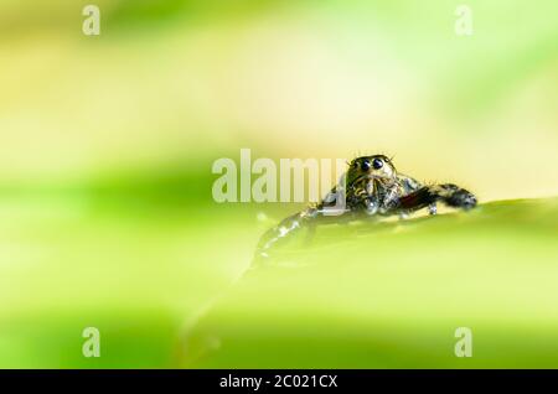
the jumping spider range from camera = 10.0 centimetres
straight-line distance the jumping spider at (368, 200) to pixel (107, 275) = 2.2 centimetres
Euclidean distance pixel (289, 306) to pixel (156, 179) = 1.9 centimetres
